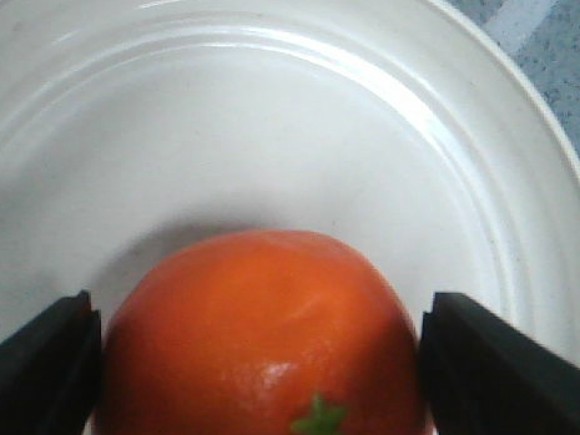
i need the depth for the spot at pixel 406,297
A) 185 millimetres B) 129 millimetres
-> A
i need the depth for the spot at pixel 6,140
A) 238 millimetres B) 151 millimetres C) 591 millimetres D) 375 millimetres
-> B
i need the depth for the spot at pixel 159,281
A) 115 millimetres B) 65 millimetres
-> A
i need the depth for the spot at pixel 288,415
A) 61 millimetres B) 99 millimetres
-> B
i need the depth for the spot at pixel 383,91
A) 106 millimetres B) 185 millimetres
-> B
